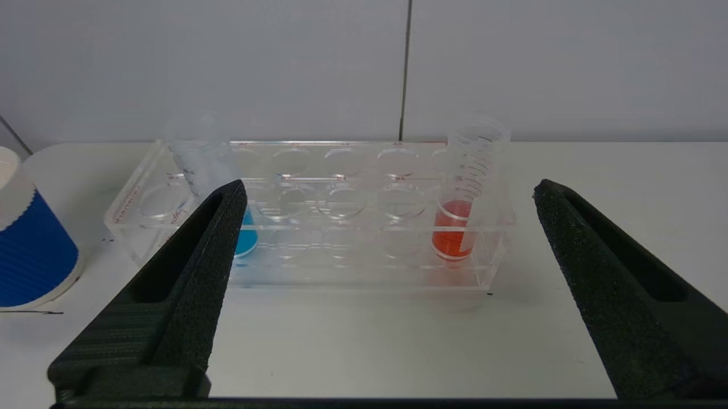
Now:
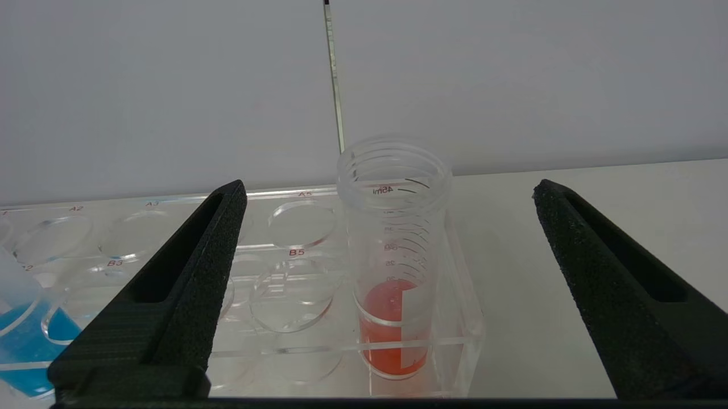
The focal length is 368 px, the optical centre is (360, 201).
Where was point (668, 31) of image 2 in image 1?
[664, 39]
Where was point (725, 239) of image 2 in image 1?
[684, 201]
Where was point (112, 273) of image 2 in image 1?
hidden
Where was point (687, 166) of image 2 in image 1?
[671, 146]
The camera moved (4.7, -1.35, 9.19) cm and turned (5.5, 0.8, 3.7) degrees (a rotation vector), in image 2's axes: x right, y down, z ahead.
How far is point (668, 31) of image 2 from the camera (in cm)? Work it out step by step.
In image 1: (664, 39)
Lens distortion: small
Corrected for the turn = (664, 39) rotated by (-5.5, -0.8, -3.7) degrees = (635, 63)
Parallax in x = 635 − 668 = -33 px
Pixels from centre = 635 − 360 = 275 px
Depth = (focal length × move right − pixels from centre × move ahead) / parallax = (368 × 4.7 − 275 × 9.19) / (-33) = (1729.6 − 2527.25) / (-33) = -797.65 / (-33) = 24.2 cm
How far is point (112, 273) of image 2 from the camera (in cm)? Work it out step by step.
In image 1: hidden, so can't triangulate
Depth ≈ 25.8 cm
